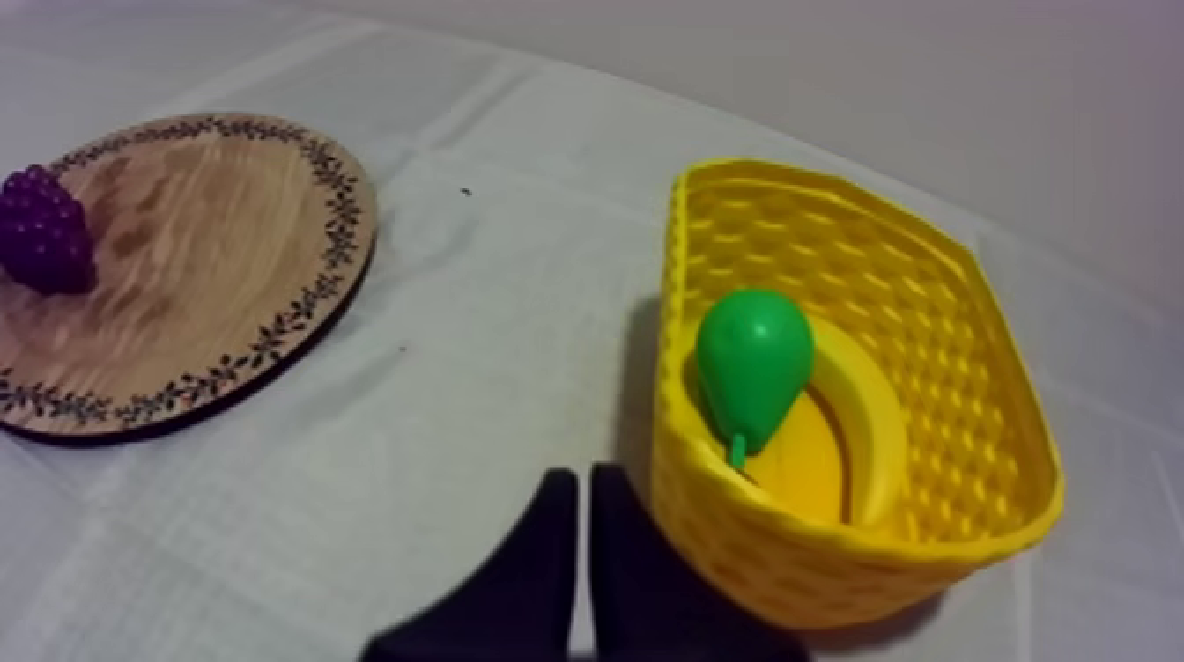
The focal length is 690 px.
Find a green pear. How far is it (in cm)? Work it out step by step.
Pixel: (753, 360)
Opposite edges: (711, 419), (789, 298)
Size in pixels = √((789 - 711)² + (419 - 298)²) = 144 px
Physical size ≈ 7.2 cm
Depth = focal length × physical size / size in pixels = 690 × 7.2 / 144 = 34.5 cm
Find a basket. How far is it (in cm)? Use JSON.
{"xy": [954, 317], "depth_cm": 34.3}
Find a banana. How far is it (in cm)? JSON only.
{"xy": [865, 425], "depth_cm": 34.2}
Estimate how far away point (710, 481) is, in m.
0.210
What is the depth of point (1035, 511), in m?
0.236
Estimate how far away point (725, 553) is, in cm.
22.9
